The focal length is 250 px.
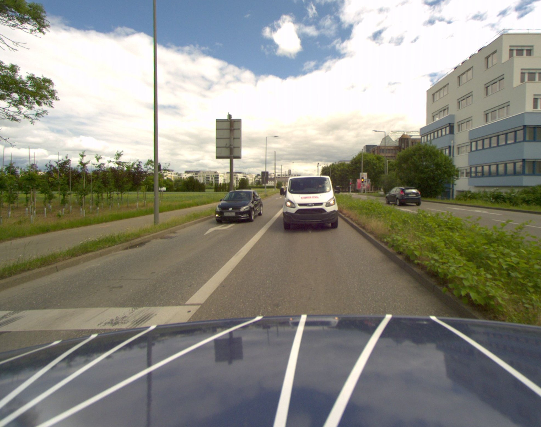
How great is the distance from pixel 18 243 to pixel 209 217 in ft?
23.1

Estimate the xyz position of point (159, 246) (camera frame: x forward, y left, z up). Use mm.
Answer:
(8014, 3170, -925)

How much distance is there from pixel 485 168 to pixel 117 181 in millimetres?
46441

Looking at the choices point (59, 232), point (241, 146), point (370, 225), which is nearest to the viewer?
point (370, 225)

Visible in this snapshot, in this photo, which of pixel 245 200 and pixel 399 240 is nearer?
pixel 399 240

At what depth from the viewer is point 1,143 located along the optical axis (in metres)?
10.0

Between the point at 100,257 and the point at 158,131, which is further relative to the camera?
the point at 158,131

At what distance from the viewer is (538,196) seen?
1686 cm

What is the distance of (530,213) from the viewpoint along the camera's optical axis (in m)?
11.1

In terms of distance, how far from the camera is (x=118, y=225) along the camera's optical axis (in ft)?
53.6

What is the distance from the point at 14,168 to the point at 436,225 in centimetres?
3332

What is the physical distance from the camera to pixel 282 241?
7959 mm

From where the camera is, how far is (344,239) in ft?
24.8

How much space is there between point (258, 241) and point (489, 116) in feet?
136

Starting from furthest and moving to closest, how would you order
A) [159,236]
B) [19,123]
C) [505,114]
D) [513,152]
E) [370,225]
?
1. [505,114]
2. [513,152]
3. [19,123]
4. [159,236]
5. [370,225]

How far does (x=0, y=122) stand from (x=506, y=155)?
40357 millimetres

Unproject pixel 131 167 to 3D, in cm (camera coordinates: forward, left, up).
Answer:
(3044, 1536, 530)

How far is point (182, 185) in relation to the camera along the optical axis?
272ft

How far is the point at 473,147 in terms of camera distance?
31.2 m

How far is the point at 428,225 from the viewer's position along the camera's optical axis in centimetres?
614

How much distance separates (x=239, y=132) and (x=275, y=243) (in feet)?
54.0

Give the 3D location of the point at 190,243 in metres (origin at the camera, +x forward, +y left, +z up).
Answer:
(8.43, 2.43, -0.89)
